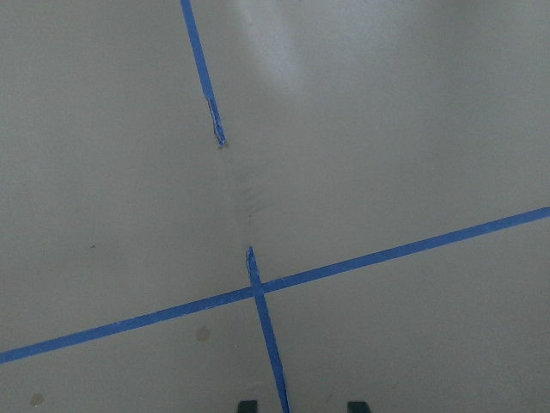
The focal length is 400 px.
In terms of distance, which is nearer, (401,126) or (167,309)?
(167,309)

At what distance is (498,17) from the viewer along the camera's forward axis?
429 millimetres

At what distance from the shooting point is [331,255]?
0.387 meters

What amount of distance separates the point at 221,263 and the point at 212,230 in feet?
0.110

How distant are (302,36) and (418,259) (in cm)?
25.8

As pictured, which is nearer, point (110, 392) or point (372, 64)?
point (110, 392)

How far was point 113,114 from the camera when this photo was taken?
40.6 centimetres

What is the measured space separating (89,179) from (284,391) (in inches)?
10.86

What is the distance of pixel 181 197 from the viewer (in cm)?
39.3

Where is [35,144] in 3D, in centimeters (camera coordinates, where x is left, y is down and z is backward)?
(24.0, -6.4, -39.9)

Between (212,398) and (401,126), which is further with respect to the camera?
(401,126)

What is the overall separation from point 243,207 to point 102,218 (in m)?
0.137

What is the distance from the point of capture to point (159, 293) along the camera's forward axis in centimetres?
37.9

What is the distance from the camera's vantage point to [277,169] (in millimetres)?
399

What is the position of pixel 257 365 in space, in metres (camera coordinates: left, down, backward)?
(0.017, 0.145, -0.370)

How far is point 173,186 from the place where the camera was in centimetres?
39.5

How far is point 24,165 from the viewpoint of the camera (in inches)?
15.59

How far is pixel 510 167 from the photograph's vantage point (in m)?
0.403

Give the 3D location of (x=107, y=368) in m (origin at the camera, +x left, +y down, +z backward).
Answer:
(0.154, 0.147, -0.367)

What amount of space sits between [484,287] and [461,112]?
178 millimetres

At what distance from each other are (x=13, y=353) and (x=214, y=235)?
214 millimetres
